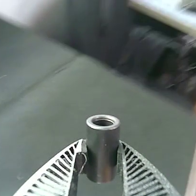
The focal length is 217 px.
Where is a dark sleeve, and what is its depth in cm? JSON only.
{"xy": [103, 131], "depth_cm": 11.8}
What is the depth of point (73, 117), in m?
0.356
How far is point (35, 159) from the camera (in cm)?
28.4
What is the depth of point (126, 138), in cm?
35.2
